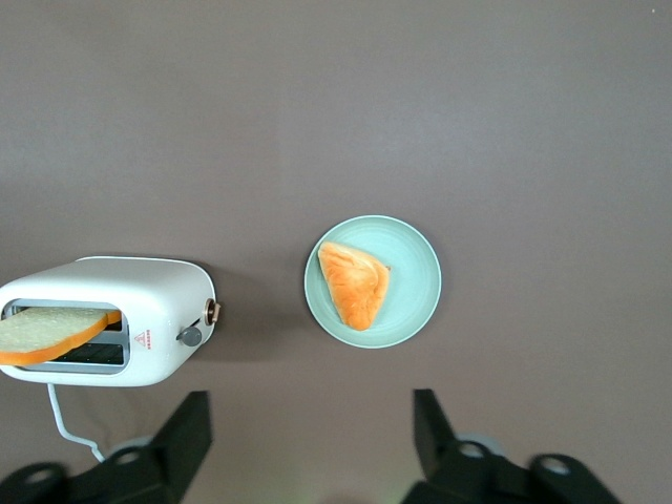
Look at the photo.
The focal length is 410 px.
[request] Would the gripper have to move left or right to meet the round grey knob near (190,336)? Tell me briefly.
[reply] From what I can see, left.
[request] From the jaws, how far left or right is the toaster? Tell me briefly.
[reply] 19.8 centimeters to the left, roughly.
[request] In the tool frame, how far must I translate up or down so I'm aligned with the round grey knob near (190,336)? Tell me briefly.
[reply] Go 8.9 centimeters down.
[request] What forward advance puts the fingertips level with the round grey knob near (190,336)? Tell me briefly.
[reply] I'd say 31.9 centimeters.
